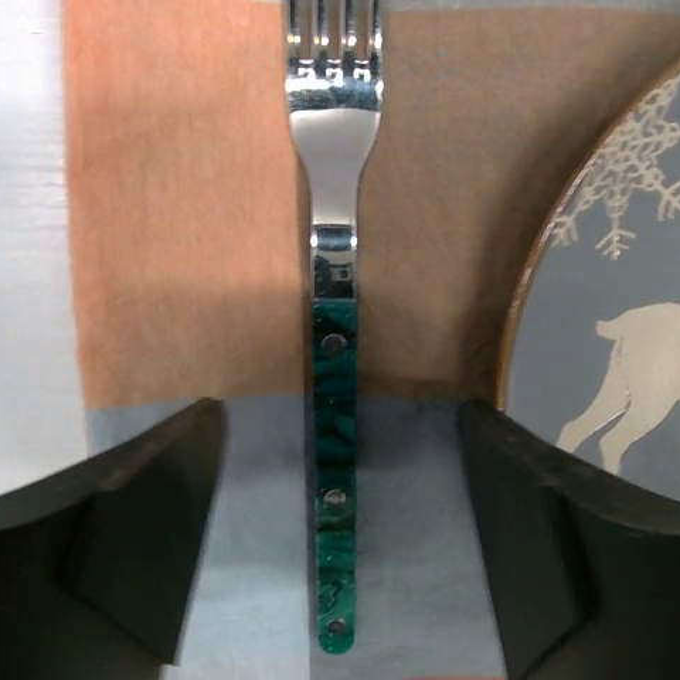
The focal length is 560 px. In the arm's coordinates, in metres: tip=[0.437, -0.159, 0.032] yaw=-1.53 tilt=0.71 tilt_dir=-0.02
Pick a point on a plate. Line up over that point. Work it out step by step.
Plate: pixel (658, 346)
Going straight down, the gripper lands at: (339, 407)
Gap right in the picture ≈ 0.088 m
Gap up in the picture ≈ 0.015 m
Picture right, in the arm's axes = (cos(yaw), sin(yaw)) = (cos(-1.53), sin(-1.53)) = (0.041, -0.999)
Picture up, in the arm's axes = (-sin(yaw), cos(yaw)) = (0.999, 0.041)
Move = gap right * picture right + gap up * picture up = 0.088 * (0.041, -0.999) + 0.015 * (0.999, 0.041) = (0.019, -0.087) m
Goal = tip + move = (0.437, -0.159) + (0.019, -0.087) = (0.456, -0.246) m
Length of the move = sqrt(0.019^2 + (-0.087)^2) = 0.089 m
Lined up before the move (within 0.02 m)? 0.089 >= 0.02, so no
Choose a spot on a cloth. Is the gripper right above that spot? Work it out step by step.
Cloth: pixel (106, 187)
Going straight down, the gripper lands at: (339, 407)
Gap right in the picture ≈ -0.059 m
Gap up in the picture ≈ 0.057 m
Picture right, in the arm's axes = (cos(yaw), sin(yaw)) = (cos(-1.53), sin(-1.53)) = (0.041, -0.999)
Picture up, in the arm's axes = (-sin(yaw), cos(yaw)) = (0.999, 0.041)
Move = gap right * picture right + gap up * picture up = -0.059 * (0.041, -0.999) + 0.057 * (0.999, 0.041) = (0.055, 0.061) m
Goal = tip + move = (0.437, -0.159) + (0.055, 0.061) = (0.492, -0.098) m
Length of the move = sqrt(0.055^2 + 0.061^2) = 0.082 m
Lined up (within 0.02 m)? 0.082 >= 0.02, so no
